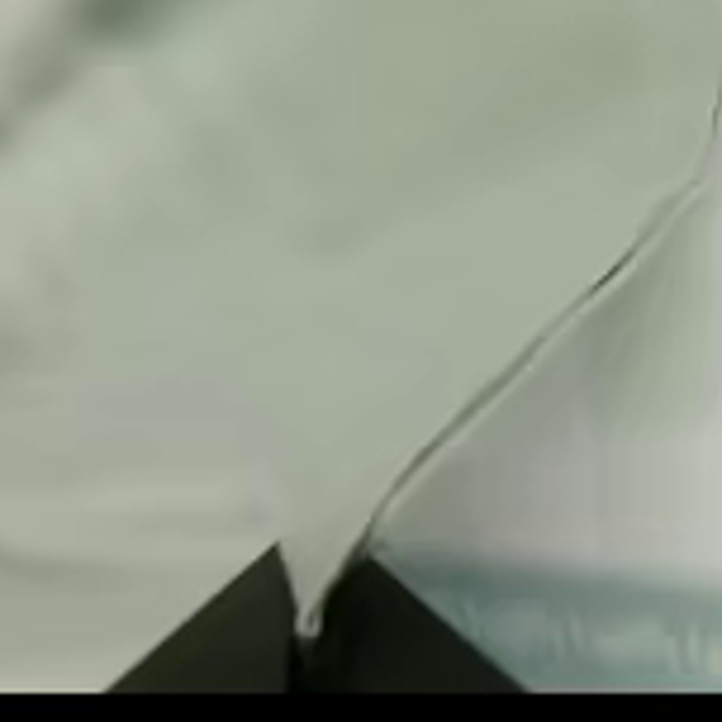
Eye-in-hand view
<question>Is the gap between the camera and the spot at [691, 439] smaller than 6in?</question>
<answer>No</answer>
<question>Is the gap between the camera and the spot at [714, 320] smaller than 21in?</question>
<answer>Yes</answer>
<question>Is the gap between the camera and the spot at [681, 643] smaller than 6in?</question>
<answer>No</answer>
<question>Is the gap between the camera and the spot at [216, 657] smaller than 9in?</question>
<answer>Yes</answer>
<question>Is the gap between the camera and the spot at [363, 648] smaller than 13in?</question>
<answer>Yes</answer>
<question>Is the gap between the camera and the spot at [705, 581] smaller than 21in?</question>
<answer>Yes</answer>
